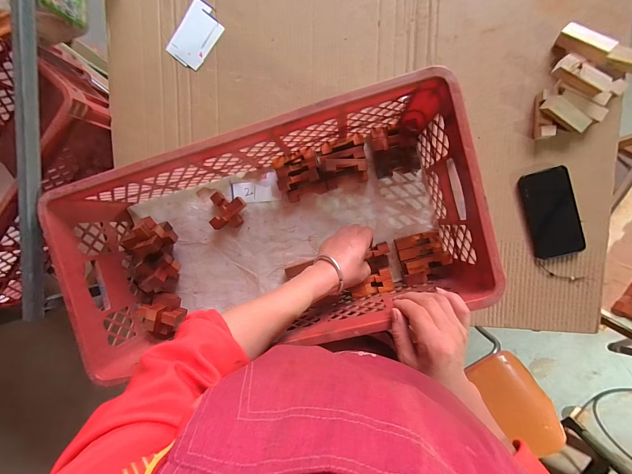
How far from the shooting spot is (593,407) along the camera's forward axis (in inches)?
48.51

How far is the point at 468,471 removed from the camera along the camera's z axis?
182mm

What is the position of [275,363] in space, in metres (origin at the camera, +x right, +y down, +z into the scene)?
(-0.037, 0.118, 0.246)

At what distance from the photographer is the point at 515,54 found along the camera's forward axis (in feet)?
1.587

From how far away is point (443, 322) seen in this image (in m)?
0.326

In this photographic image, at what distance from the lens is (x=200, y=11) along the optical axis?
0.544 m

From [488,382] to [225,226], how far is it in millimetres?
981

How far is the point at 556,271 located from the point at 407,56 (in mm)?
499

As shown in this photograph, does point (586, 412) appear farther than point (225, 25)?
Yes

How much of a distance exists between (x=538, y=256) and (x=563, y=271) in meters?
0.051

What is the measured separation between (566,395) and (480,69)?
157.9 cm

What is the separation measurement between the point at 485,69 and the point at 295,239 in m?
0.481

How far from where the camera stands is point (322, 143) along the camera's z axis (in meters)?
0.491

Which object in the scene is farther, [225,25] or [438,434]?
[225,25]

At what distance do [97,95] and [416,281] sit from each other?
0.772 meters

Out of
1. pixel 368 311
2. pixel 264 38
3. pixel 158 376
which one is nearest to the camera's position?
pixel 158 376

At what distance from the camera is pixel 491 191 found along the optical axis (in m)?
0.512

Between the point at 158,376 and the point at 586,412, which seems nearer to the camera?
the point at 158,376

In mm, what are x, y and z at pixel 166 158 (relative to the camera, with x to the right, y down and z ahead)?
(-218, -116, 389)

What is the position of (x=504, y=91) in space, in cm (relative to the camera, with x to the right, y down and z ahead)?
(35.2, -27.2, 49.6)

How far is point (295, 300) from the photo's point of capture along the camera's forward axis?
37.4 centimetres

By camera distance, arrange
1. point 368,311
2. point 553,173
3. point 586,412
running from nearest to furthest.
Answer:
point 368,311, point 553,173, point 586,412

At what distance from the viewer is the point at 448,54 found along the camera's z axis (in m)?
0.497
